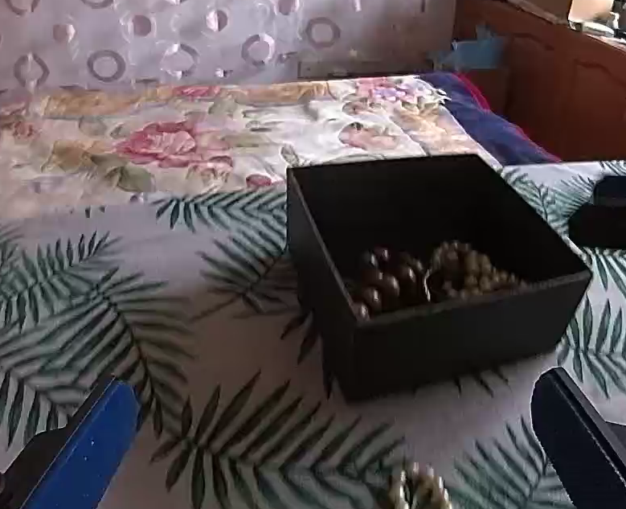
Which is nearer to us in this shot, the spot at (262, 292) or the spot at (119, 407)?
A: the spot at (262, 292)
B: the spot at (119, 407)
B
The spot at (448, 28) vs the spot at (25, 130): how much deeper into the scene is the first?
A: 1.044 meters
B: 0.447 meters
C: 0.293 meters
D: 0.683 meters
A
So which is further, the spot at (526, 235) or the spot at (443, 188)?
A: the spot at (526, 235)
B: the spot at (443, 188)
B
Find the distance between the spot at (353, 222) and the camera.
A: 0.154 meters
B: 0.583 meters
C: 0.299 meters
C
